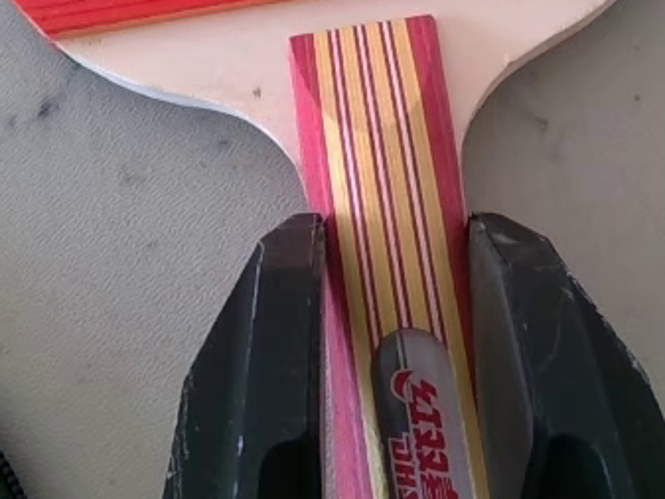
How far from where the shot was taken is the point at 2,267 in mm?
153

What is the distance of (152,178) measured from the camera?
15.4cm

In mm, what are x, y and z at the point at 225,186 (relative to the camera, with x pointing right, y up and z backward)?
(-21, 12, -151)

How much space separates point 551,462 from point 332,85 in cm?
6.4

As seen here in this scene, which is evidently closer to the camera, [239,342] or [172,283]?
[239,342]

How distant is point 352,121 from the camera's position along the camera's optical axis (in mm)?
117

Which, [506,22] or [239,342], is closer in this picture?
[239,342]

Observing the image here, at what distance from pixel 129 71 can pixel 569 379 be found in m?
0.09

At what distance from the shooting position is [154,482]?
0.464 feet

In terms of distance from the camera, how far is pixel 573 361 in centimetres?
8.4

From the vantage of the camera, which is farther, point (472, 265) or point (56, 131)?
point (56, 131)

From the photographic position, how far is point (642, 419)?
7.8 centimetres

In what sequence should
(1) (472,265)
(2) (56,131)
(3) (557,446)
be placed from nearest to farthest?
1. (3) (557,446)
2. (1) (472,265)
3. (2) (56,131)

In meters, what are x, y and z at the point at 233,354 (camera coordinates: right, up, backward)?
(-0.011, -0.011, -0.087)

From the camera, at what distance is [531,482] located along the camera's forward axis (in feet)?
0.27

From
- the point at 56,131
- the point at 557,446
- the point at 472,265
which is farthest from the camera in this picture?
the point at 56,131

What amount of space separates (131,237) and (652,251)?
0.319 ft

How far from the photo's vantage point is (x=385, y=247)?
0.12 metres

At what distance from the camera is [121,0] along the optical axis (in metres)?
0.13

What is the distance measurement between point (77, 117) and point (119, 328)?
0.04 meters

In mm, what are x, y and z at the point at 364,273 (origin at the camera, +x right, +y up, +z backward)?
(5, -3, -115)

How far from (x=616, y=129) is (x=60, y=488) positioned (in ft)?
0.40

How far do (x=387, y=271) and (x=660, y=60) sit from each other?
74mm
